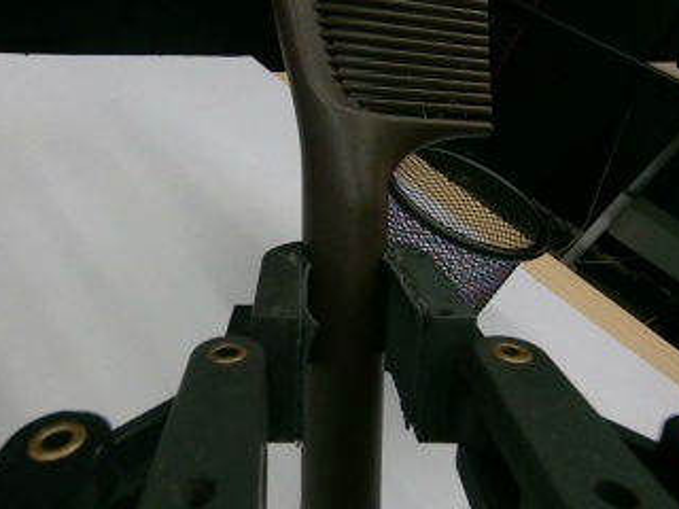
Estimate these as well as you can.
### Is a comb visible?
yes

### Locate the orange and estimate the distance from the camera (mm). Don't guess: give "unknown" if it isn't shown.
unknown

